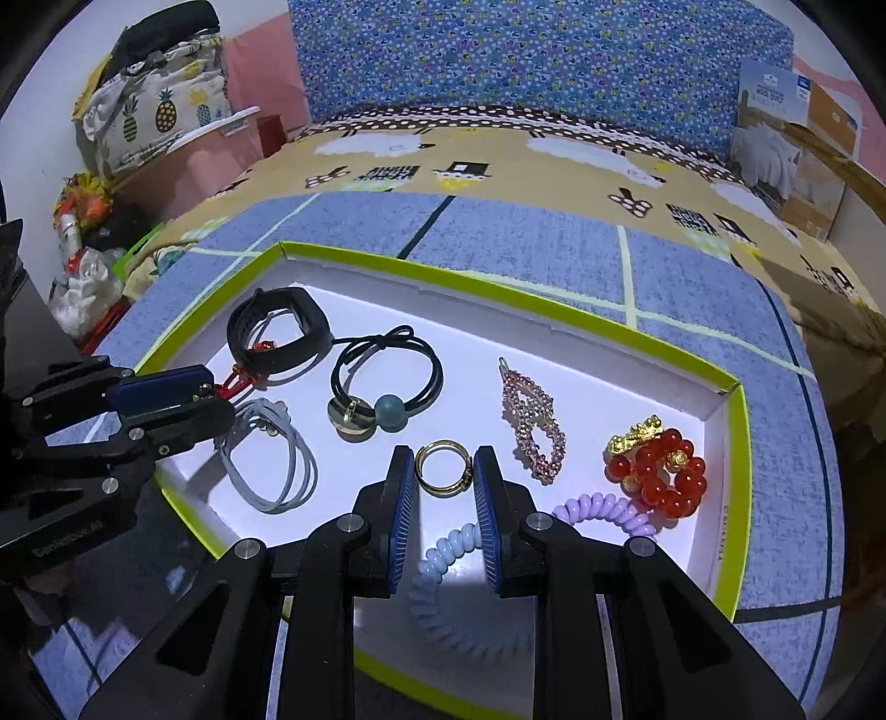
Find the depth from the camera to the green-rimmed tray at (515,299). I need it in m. ~0.152 m.
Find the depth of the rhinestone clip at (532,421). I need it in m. ~0.138 m.
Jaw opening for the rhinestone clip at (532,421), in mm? ~19 mm.
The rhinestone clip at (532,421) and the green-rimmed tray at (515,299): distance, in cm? ~5.6 cm.
